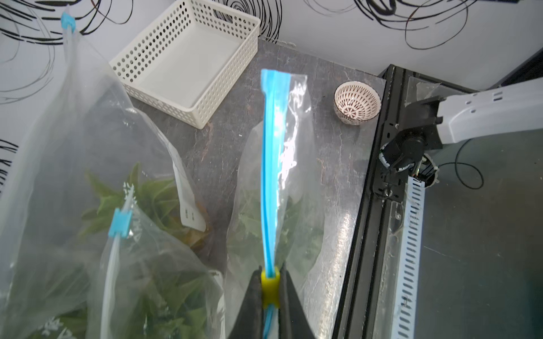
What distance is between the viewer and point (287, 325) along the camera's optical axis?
0.200 feet

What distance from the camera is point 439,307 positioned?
35.5 cm

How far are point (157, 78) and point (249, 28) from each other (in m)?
0.296

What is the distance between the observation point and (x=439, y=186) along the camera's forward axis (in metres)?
0.444

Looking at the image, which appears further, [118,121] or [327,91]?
[327,91]

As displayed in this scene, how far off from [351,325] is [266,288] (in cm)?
36.8

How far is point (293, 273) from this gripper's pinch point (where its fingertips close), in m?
0.104

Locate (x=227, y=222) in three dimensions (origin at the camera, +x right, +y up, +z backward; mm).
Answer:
(-90, -102, -402)

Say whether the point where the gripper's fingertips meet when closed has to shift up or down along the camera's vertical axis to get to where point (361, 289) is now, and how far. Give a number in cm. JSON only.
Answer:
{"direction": "down", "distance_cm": 16.3}

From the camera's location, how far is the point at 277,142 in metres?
0.090

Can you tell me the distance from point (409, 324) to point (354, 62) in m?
0.658

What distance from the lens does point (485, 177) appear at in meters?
0.455

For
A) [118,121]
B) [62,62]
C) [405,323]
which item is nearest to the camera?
[118,121]

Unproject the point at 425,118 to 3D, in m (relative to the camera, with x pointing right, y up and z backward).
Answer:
(0.270, 0.086, -0.328)

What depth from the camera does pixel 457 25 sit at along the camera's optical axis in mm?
461

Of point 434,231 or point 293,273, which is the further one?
point 434,231

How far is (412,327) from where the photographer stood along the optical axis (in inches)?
13.47

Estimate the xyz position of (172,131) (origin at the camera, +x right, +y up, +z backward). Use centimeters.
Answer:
(-24.7, 9.4, -47.9)

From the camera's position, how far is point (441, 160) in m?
0.468

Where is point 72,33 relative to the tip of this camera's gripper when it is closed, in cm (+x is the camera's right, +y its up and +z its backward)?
(-19.0, 17.5, -8.7)

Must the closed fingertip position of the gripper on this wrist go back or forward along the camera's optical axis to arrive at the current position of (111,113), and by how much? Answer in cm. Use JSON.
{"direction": "forward", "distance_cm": 10.7}

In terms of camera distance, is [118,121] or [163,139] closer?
[118,121]

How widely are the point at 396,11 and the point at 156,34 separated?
0.638m

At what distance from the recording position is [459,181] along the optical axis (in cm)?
44.9

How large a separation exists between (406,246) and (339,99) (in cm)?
35.4

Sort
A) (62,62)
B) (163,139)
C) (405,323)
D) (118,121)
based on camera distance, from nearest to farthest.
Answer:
(118,121)
(163,139)
(405,323)
(62,62)

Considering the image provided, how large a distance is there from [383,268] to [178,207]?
0.393 m
